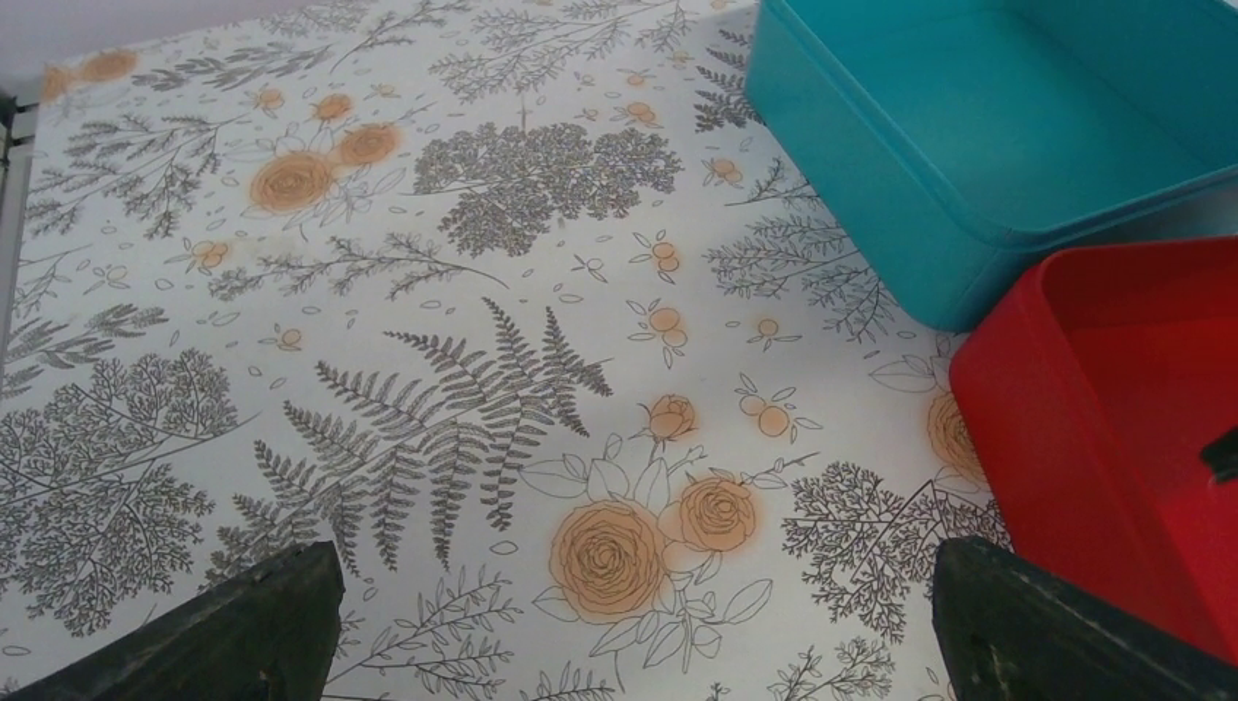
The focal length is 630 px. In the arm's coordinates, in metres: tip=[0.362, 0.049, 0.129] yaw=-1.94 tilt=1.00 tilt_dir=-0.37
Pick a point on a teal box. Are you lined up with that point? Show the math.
Teal box: at (1003, 130)
Spot straight below the gripper: (635, 664)
Error right in the picture ≈ 0.192 m
Error up in the picture ≈ 0.243 m
Picture right, in the arm's axes = (cos(yaw), sin(yaw)) = (cos(-1.94), sin(-1.94)) = (-0.361, -0.933)
Picture up, in the arm's axes = (-sin(yaw), cos(yaw)) = (0.933, -0.361)
Move = error right · picture right + error up · picture up = 0.192 · (-0.361, -0.933) + 0.243 · (0.933, -0.361) = (0.157, -0.267) m
Target = tip + move = (0.362, 0.049) + (0.157, -0.267) = (0.519, -0.218) m
Distance to move = √(0.157² + (-0.267)²) = 0.310 m
Lined up (within 0.02 m)? 0.310 ≥ 0.02, so no
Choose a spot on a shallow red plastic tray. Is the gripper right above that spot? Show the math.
Shallow red plastic tray: at (1072, 358)
Spot straight below the gripper: (635, 664)
Error right in the picture ≈ 0.130 m
Error up in the picture ≈ 0.074 m
Picture right, in the arm's axes = (cos(yaw), sin(yaw)) = (cos(-1.94), sin(-1.94)) = (-0.361, -0.933)
Picture up, in the arm's axes = (-sin(yaw), cos(yaw)) = (0.933, -0.361)
Move = error right · picture right + error up · picture up = 0.130 · (-0.361, -0.933) + 0.074 · (0.933, -0.361) = (0.022, -0.148) m
Target = tip + move = (0.362, 0.049) + (0.022, -0.148) = (0.384, -0.099) m
Distance to move = √(0.022² + (-0.148)²) = 0.150 m
Lined up (within 0.02 m)? 0.150 ≥ 0.02, so no
